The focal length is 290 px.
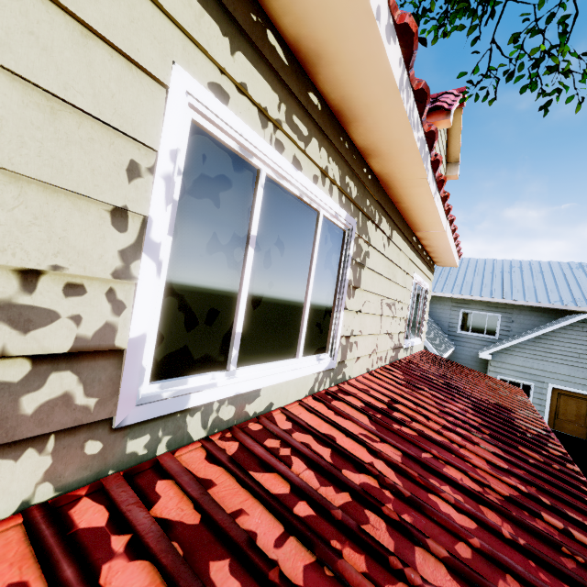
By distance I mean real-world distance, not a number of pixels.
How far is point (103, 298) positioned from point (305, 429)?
1.40 m

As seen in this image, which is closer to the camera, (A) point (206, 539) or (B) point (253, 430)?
(A) point (206, 539)

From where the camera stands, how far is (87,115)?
92cm

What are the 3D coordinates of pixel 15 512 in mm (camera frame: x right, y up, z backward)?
(-824, -648, -869)

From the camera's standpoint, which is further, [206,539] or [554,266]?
[554,266]

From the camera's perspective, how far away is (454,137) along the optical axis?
6.61 m

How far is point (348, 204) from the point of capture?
2.64 metres

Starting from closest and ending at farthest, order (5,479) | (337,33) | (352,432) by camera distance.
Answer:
1. (5,479)
2. (337,33)
3. (352,432)

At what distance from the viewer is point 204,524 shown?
1035 millimetres

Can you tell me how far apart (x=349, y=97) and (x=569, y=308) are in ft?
59.9

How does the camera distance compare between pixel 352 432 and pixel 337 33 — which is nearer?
pixel 337 33

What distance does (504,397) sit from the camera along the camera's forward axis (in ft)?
16.1

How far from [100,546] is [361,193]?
2.90 meters

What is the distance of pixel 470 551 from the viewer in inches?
52.2

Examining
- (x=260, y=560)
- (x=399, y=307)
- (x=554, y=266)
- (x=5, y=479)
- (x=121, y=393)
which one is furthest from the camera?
(x=554, y=266)

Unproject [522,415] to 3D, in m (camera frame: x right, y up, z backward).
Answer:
(3.16, -1.68, -4.06)

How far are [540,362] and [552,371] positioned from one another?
1.71ft

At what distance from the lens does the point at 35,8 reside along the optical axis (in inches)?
31.2

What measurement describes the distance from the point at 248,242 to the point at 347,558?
57.3 inches

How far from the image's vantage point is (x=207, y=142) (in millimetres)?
1360

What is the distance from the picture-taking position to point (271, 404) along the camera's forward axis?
1940mm

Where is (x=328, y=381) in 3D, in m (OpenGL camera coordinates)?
(0.32, -0.80, -2.69)

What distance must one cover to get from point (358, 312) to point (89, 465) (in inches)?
102
